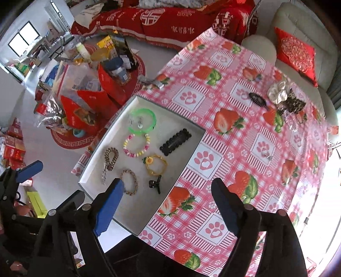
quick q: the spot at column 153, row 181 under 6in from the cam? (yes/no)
No
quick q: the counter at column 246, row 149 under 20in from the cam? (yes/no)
Yes
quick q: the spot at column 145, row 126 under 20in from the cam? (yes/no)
Yes
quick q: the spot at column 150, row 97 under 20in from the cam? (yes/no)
Yes
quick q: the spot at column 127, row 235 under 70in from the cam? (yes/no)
Yes
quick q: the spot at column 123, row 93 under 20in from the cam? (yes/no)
No
